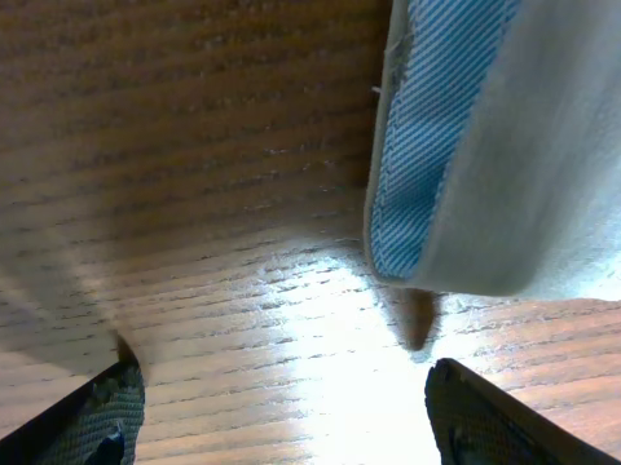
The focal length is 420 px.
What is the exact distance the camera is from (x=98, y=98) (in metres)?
0.061

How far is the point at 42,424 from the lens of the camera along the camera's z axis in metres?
0.061

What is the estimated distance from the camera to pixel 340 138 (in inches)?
2.73

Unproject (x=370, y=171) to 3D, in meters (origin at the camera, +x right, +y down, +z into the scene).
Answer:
(0.010, -0.011, 0.073)

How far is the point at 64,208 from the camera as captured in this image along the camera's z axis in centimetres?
6.9

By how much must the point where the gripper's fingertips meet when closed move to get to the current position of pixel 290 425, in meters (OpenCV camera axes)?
(0.001, 0.017, 0.014)

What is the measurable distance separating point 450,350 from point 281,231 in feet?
0.173

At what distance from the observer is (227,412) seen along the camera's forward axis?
10.4cm

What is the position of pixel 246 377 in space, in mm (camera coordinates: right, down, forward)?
(-15, 34, 98)

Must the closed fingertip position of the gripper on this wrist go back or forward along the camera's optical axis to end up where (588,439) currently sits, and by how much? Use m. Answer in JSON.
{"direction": "forward", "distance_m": 0.035}

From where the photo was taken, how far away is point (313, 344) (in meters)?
0.094

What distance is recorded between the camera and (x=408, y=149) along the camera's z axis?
0.068 m

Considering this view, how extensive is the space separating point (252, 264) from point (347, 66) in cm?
3.9

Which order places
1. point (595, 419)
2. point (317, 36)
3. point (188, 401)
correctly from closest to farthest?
point (317, 36)
point (188, 401)
point (595, 419)

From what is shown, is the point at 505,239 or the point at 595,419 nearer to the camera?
the point at 505,239

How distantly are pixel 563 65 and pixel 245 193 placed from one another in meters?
0.052

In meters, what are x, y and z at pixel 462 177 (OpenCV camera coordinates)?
(0.025, -0.009, 0.071)

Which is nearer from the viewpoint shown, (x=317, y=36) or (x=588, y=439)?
(x=317, y=36)

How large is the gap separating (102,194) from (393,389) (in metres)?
0.081

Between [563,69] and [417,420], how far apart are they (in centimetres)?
9.1

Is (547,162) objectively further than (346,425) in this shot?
No

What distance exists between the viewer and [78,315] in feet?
0.269

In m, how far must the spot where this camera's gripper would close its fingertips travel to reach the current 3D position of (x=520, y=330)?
0.056

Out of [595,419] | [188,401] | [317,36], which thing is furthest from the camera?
[595,419]

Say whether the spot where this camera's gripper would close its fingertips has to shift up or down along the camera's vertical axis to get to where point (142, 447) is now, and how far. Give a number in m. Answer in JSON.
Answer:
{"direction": "down", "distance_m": 0.023}

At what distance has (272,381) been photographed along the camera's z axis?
0.099m

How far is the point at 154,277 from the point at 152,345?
1.9 centimetres
